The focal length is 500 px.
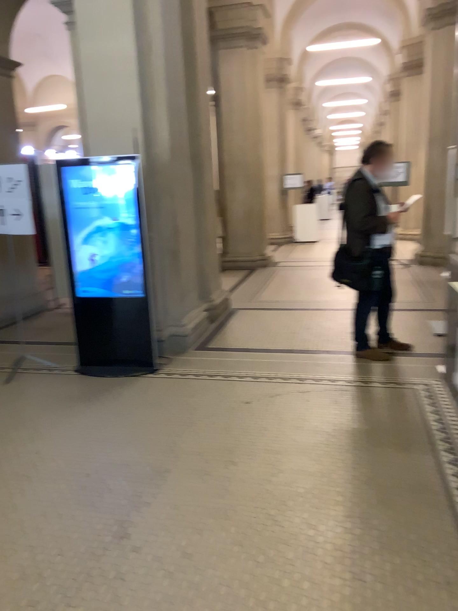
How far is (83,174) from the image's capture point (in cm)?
423

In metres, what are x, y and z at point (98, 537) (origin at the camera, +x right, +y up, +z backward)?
(-0.60, -1.07, -2.31)

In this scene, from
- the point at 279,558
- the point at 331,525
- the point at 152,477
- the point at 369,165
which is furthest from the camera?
the point at 369,165

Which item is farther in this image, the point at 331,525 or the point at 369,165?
the point at 369,165

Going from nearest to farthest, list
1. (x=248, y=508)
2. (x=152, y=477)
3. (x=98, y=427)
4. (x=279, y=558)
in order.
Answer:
(x=279, y=558) → (x=248, y=508) → (x=152, y=477) → (x=98, y=427)

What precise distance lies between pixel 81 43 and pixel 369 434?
388 centimetres

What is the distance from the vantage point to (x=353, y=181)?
407cm

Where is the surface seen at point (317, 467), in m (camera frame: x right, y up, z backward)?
(0.48, -0.90, -2.77)

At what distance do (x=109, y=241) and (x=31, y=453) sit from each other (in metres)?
1.89

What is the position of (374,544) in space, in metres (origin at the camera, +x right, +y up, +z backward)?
(0.62, -1.03, -2.17)

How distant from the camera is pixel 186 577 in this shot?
2043mm

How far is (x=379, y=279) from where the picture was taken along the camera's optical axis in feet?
13.6

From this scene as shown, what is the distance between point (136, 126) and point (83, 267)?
1.34 meters

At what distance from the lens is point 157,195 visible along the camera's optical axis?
15.4ft

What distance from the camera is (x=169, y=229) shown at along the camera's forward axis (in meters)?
4.93

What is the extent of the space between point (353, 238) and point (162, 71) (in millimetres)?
2317

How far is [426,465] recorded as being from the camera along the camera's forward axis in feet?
9.00

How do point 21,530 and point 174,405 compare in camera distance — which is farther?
point 174,405

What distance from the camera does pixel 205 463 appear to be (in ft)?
9.46

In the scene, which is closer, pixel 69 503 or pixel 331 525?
pixel 331 525

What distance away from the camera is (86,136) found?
448 centimetres

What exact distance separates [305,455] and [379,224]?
2028mm

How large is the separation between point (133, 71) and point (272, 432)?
3304 millimetres
